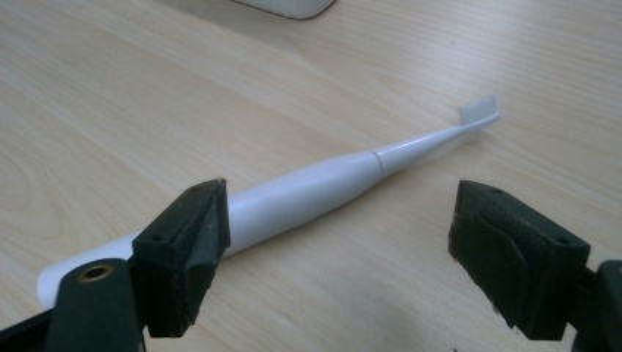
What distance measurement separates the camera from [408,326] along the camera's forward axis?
13.0 centimetres

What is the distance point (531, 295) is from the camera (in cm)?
6.8

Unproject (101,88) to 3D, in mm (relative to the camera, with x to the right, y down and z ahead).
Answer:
(-145, -61, 220)

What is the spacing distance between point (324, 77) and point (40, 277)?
7.24 inches

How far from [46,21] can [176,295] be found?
330mm

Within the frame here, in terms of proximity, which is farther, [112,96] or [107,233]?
[112,96]

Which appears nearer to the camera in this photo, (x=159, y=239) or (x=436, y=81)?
(x=159, y=239)

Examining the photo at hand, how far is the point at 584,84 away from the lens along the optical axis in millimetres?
208

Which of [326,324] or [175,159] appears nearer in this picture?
[326,324]

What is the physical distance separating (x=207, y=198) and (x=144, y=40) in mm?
231

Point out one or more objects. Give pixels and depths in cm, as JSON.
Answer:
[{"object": "toothbrush", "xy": [316, 194], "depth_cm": 14.9}]

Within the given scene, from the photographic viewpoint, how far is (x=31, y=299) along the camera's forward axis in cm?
14.0

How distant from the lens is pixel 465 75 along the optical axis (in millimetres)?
217

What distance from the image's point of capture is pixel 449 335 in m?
0.127

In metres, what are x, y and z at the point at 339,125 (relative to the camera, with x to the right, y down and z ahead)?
(0.018, -0.031, 0.194)

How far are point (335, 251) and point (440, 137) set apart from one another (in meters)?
0.083

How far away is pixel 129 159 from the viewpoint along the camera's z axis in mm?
184

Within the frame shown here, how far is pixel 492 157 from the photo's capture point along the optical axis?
0.177 metres
